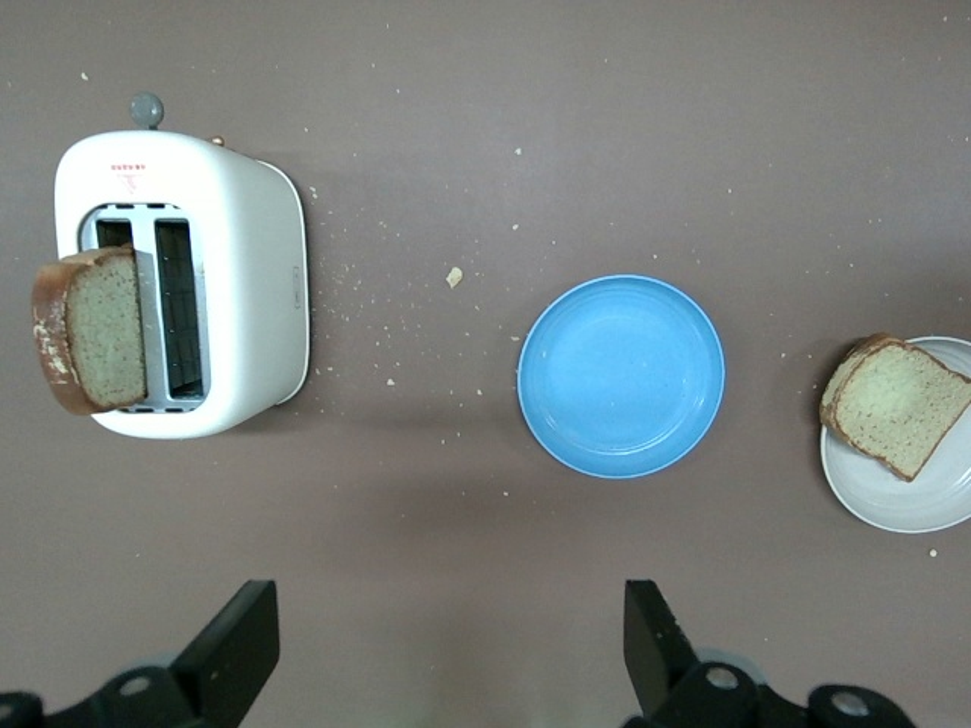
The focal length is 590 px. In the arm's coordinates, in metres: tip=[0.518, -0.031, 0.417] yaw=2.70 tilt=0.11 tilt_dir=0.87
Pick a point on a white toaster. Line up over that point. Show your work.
White toaster: at (243, 288)
Going straight down, the gripper lands at: (491, 350)
Error right in the image: about -0.176 m
Error up in the image: about 0.073 m
Image right, in the arm's axes = (cos(yaw), sin(yaw)) = (cos(2.70), sin(2.70)) = (-0.904, 0.427)
Image up, in the arm's axes = (-sin(yaw), cos(yaw)) = (-0.427, -0.904)
Move = error right * image right + error up * image up = -0.176 * (-0.904, 0.427) + 0.073 * (-0.427, -0.904) = (0.128, -0.141) m
Target = tip + move = (0.518, -0.031) + (0.128, -0.141) = (0.646, -0.172) m
Distance to move = sqrt(0.128^2 + (-0.141)^2) = 0.190 m
Already lined up (within 0.02 m)? 0.190 >= 0.02, so no
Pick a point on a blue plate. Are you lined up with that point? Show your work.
Blue plate: at (622, 378)
Going straight down, the gripper lands at: (491, 350)
Error right in the image: about 0.129 m
Error up in the image: about -0.029 m
Image right, in the arm's axes = (cos(yaw), sin(yaw)) = (cos(2.70), sin(2.70)) = (-0.904, 0.427)
Image up, in the arm's axes = (-sin(yaw), cos(yaw)) = (-0.427, -0.904)
Move = error right * image right + error up * image up = 0.129 * (-0.904, 0.427) + (-0.029) * (-0.427, -0.904) = (-0.104, 0.081) m
Target = tip + move = (0.518, -0.031) + (-0.104, 0.081) = (0.414, 0.050) m
Distance to move = sqrt((-0.104)^2 + 0.081^2) = 0.132 m
Lined up (within 0.02 m)? 0.132 >= 0.02, so no
